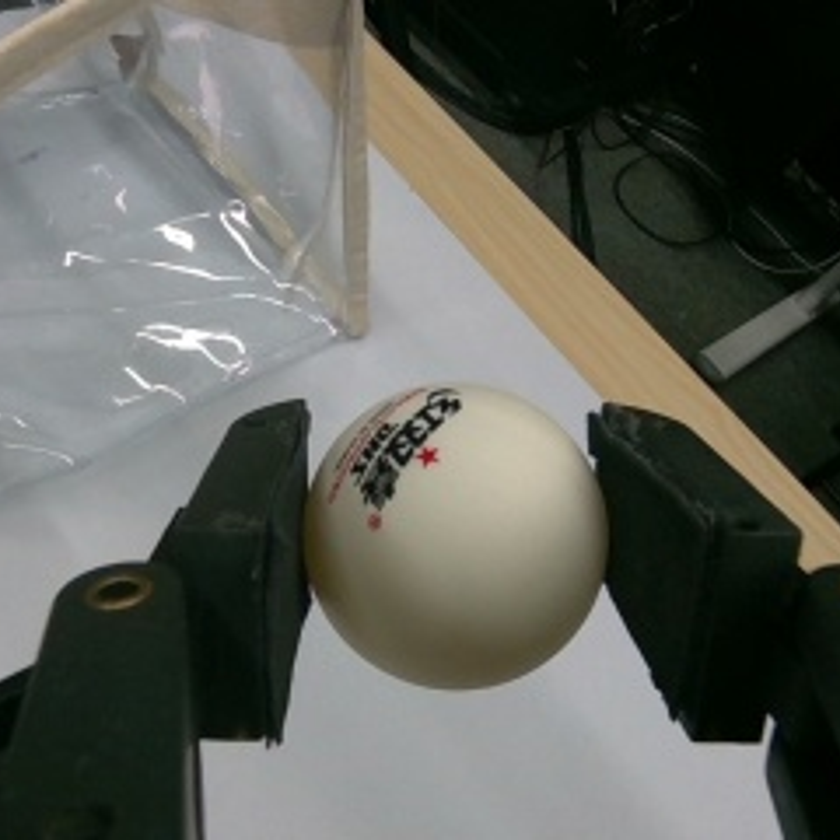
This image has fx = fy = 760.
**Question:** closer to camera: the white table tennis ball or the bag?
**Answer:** the white table tennis ball

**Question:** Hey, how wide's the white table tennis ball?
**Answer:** 3.6 cm

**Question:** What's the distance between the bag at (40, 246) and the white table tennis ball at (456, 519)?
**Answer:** 32.8 cm

